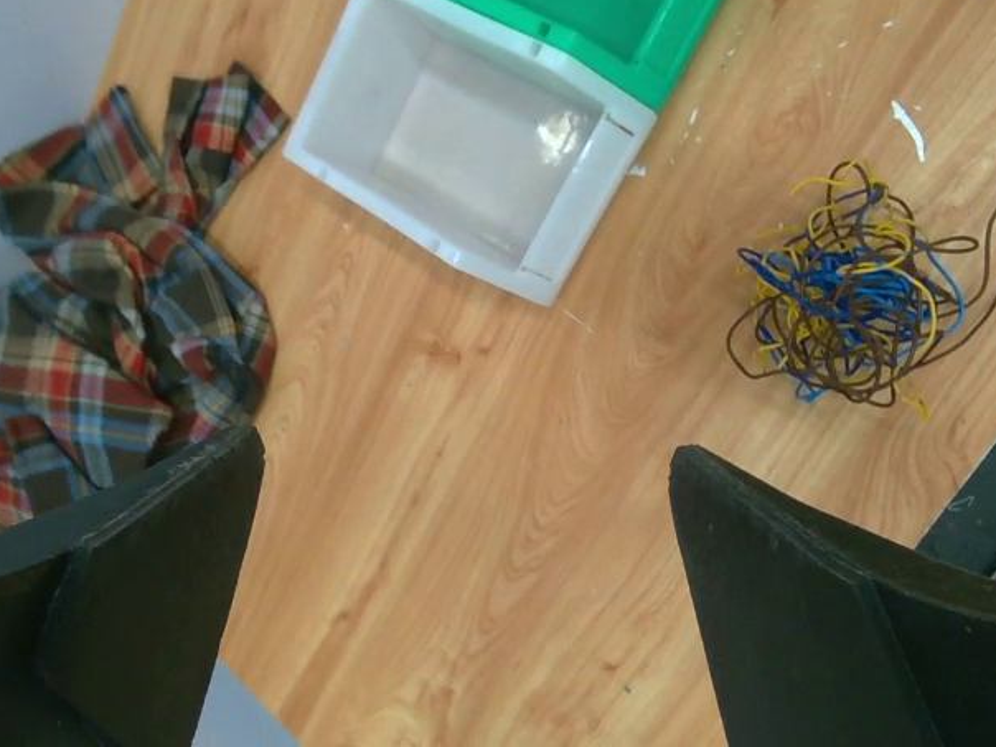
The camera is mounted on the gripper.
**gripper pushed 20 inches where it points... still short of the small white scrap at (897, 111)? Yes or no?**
no

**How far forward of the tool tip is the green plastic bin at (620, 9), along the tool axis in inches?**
around 13.4 inches

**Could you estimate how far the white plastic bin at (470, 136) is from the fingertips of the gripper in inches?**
around 13.8 inches

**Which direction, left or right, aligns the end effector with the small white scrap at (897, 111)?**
right

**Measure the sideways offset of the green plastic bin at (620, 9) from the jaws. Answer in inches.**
right: 3.3 inches

